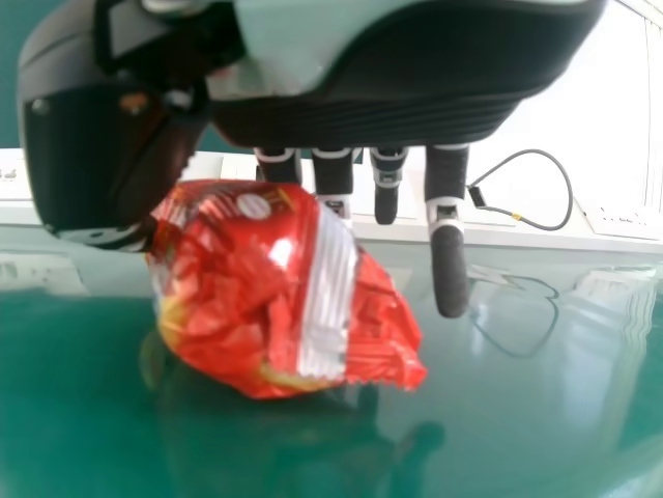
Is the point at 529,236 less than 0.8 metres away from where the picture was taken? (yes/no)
yes
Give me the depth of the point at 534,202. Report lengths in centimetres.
Looks like 54 centimetres.
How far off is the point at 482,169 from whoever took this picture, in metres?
I'd estimate 0.56 metres.
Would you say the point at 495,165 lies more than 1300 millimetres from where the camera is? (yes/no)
no
